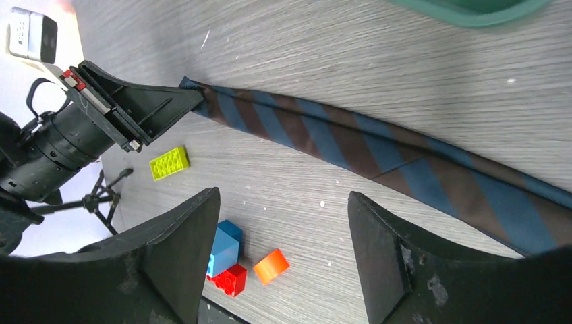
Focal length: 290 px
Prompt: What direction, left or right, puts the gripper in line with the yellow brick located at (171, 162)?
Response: left

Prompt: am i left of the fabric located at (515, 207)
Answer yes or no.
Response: yes

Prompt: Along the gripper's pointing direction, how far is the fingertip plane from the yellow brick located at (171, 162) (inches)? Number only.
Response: 7.6

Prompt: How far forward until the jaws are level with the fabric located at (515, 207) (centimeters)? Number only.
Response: 1.2

